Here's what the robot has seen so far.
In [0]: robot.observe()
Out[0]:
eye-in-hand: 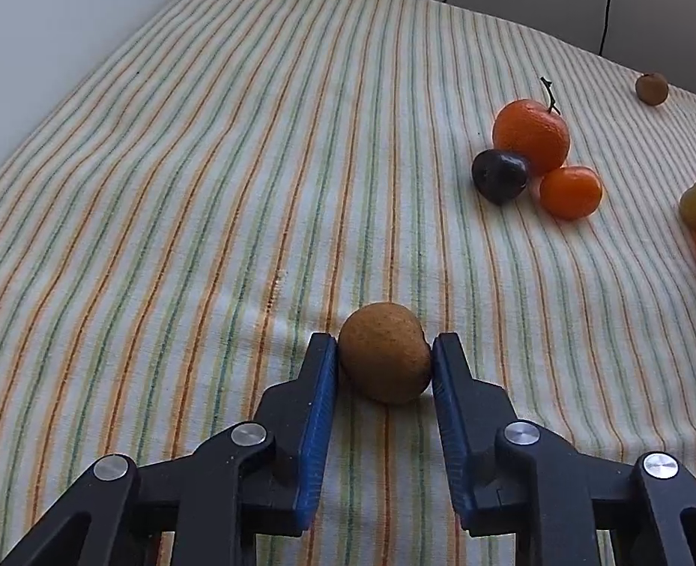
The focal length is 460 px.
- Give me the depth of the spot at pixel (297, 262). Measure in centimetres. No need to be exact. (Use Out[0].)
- roughly 15 cm
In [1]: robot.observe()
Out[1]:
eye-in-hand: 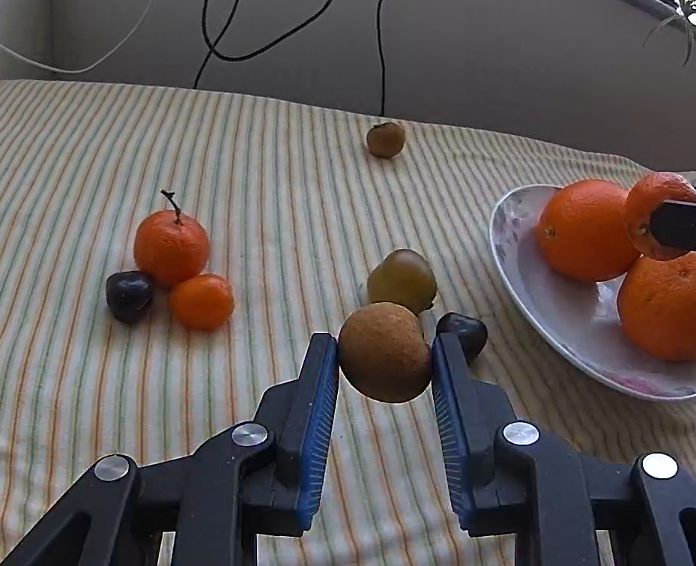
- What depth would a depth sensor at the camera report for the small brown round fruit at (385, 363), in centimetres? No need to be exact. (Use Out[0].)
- roughly 11 cm
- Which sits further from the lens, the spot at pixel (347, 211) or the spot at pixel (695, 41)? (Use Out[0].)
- the spot at pixel (695, 41)
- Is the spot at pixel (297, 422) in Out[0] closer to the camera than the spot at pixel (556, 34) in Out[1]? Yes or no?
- yes
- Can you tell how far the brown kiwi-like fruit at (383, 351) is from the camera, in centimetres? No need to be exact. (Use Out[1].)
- roughly 11 cm
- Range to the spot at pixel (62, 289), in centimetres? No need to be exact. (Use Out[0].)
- roughly 13 cm
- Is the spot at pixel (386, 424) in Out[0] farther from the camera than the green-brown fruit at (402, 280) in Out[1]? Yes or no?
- no
